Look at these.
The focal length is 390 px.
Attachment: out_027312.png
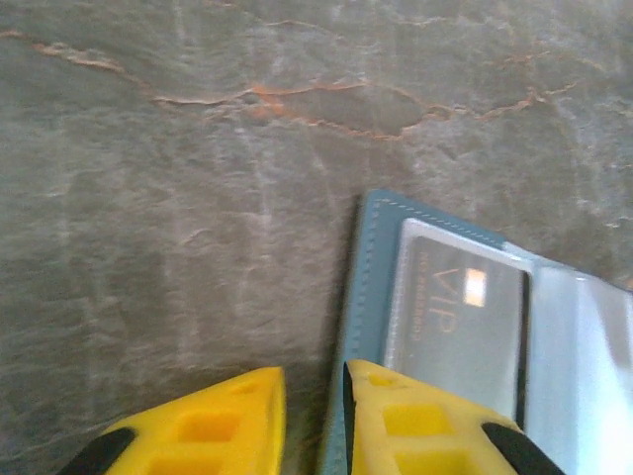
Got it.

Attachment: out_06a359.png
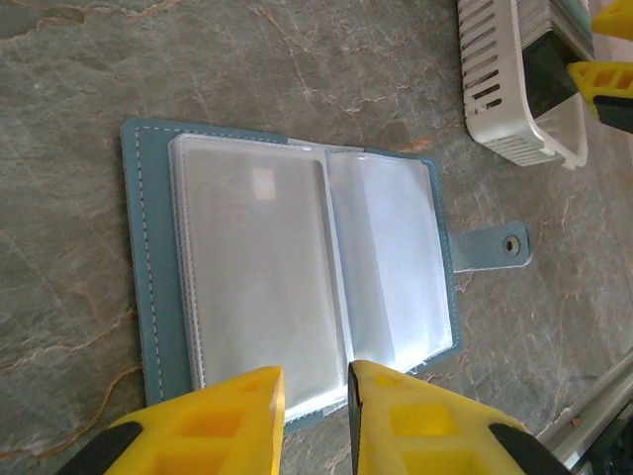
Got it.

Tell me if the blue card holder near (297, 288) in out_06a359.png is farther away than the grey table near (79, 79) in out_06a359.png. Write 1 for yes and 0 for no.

1

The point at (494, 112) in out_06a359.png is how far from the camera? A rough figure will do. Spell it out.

Twenty-three centimetres

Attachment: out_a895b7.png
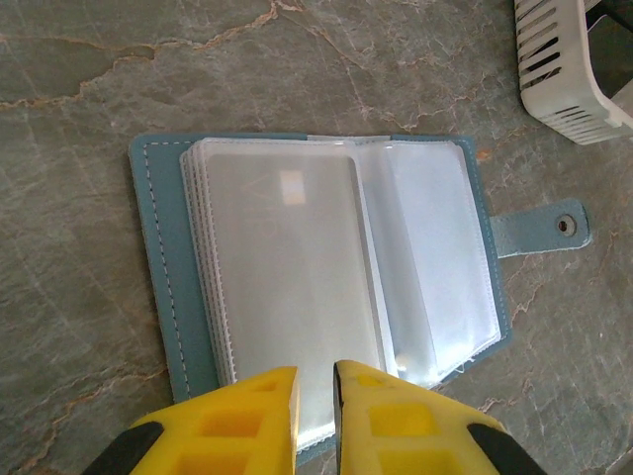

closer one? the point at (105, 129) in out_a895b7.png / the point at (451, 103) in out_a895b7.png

The point at (105, 129) in out_a895b7.png

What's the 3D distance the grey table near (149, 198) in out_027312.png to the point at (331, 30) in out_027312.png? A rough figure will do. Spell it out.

Seven centimetres

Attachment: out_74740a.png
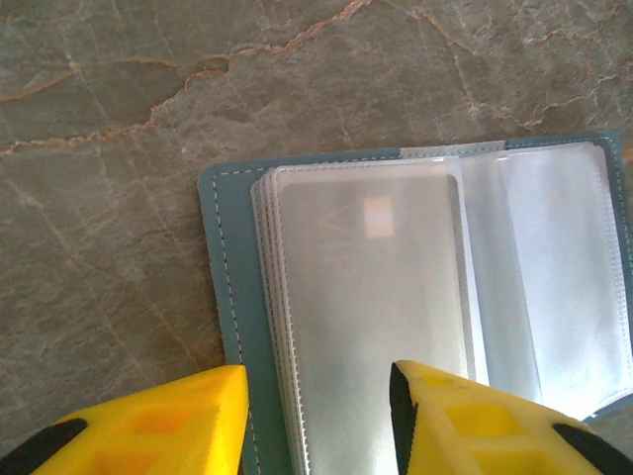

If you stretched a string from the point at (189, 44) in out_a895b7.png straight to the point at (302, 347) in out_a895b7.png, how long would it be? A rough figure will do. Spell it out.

Ten centimetres

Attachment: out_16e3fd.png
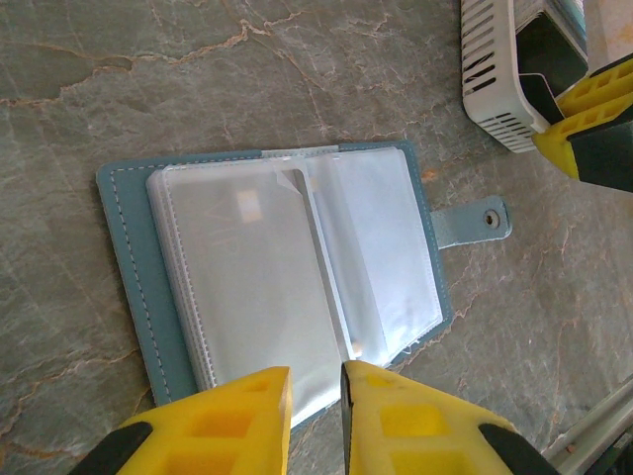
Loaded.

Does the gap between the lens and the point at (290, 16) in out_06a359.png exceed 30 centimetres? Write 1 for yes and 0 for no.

0

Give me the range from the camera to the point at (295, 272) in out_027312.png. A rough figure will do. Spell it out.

Ten centimetres

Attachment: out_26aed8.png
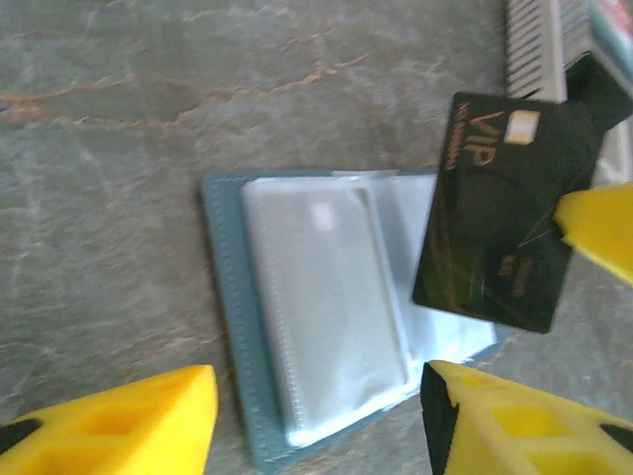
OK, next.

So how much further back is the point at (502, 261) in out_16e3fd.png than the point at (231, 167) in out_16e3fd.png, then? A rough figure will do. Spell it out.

Fourteen centimetres

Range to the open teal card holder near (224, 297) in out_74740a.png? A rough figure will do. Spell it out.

Ten centimetres

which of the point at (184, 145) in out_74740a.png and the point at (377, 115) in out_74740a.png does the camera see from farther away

The point at (377, 115) in out_74740a.png

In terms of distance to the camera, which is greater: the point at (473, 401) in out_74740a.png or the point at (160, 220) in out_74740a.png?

The point at (160, 220) in out_74740a.png

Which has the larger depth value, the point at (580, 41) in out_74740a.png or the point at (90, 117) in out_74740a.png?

The point at (580, 41) in out_74740a.png

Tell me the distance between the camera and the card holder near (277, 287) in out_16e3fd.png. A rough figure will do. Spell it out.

Fourteen centimetres

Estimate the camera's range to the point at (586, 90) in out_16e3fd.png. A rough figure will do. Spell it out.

Twenty-five centimetres

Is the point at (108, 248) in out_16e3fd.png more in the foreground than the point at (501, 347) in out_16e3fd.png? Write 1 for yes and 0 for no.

1

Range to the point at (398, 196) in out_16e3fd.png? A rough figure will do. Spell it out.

Nineteen centimetres

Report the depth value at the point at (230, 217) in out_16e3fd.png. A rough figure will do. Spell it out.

Thirteen centimetres

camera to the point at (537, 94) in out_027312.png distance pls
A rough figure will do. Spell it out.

Seventeen centimetres

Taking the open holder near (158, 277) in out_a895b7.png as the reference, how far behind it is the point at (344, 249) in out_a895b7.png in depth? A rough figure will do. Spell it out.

Three centimetres

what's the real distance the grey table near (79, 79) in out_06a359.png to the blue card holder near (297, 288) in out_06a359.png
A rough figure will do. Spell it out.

Nine centimetres

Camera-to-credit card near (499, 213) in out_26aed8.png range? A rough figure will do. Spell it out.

Fourteen centimetres

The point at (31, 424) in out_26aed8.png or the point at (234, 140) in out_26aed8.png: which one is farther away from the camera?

The point at (234, 140) in out_26aed8.png

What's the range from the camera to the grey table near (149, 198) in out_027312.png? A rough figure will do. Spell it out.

Nine centimetres

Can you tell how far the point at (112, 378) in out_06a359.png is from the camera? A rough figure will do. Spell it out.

Ten centimetres

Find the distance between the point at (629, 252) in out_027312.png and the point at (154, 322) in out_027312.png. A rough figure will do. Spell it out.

Twenty-two centimetres

